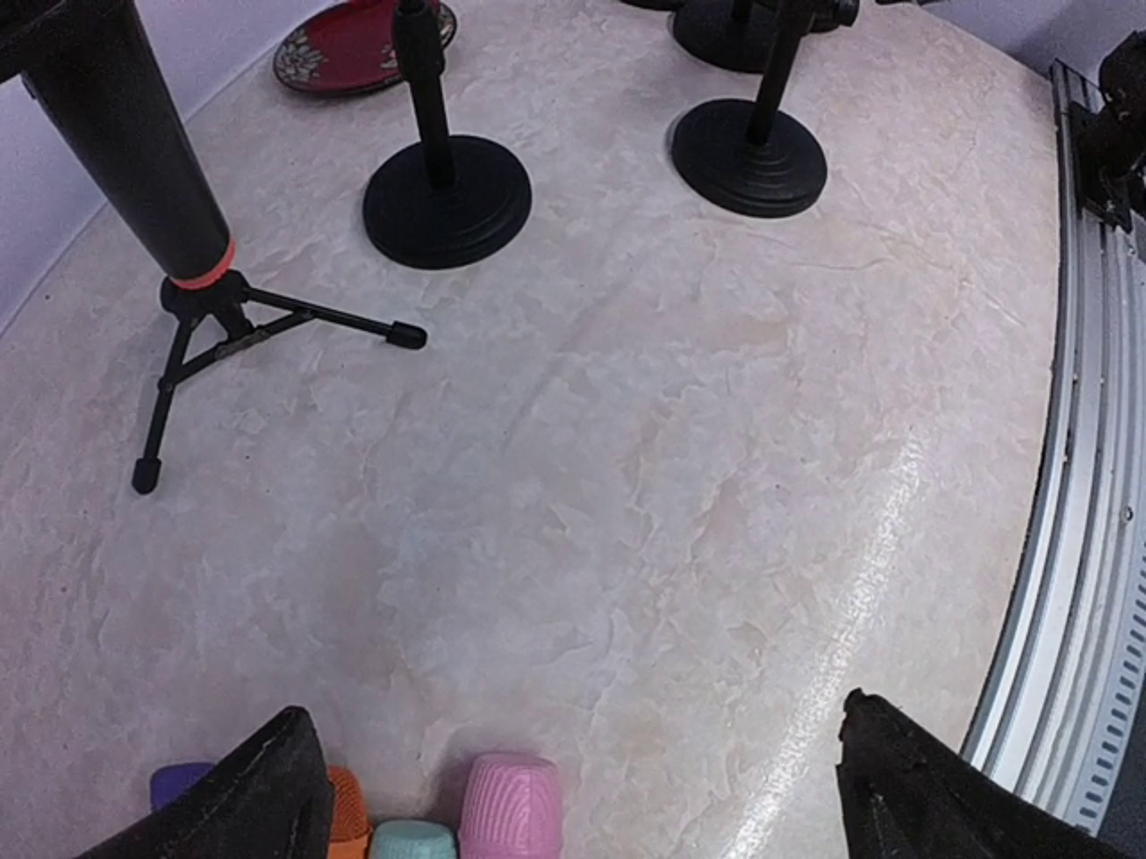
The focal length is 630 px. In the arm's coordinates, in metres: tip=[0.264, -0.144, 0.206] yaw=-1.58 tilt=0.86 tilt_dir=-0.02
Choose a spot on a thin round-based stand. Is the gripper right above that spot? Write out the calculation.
Thin round-based stand: pixel (448, 201)
Going straight down, the gripper lands at: (578, 707)
Error right in the image ≈ -0.075 m
Error up in the image ≈ 0.285 m
Image right, in the arm's axes = (cos(yaw), sin(yaw)) = (cos(-1.58), sin(-1.58)) = (-0.009, -1.000)
Image up, in the arm's axes = (-sin(yaw), cos(yaw)) = (1.000, -0.009)
Move = error right × image right + error up × image up = -0.075 × (-0.009, -1.000) + 0.285 × (1.000, -0.009) = (0.286, 0.072) m
New position = tip + move = (0.264, -0.144) + (0.286, 0.072) = (0.550, -0.072) m
Length of the move = √(0.286² + 0.072²) = 0.295 m
Lined up (within 0.02 m)? 0.295 ≥ 0.02, so no
